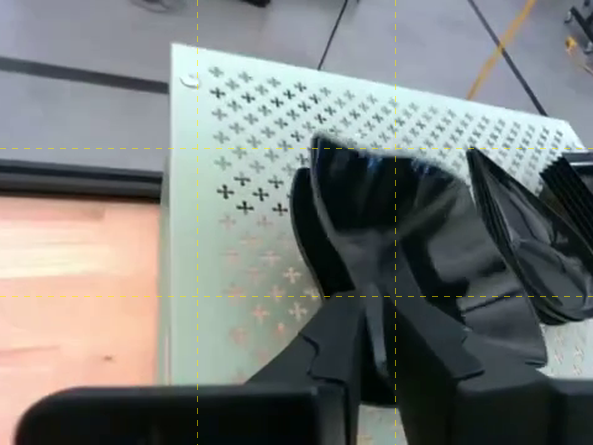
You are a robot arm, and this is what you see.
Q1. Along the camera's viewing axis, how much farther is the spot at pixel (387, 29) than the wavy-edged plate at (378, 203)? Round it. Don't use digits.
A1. two hundred thirty-four centimetres

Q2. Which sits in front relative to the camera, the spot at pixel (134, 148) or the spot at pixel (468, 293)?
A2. the spot at pixel (468, 293)

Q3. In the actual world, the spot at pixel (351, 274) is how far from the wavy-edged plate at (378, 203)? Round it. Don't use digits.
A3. three centimetres

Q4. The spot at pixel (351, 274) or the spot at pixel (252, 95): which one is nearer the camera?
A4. the spot at pixel (351, 274)

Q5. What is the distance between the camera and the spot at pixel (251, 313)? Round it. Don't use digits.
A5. fifteen centimetres

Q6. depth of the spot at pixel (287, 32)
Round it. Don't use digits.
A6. two hundred eleven centimetres

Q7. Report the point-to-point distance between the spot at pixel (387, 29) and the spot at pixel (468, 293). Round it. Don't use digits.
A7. two hundred seventy-one centimetres

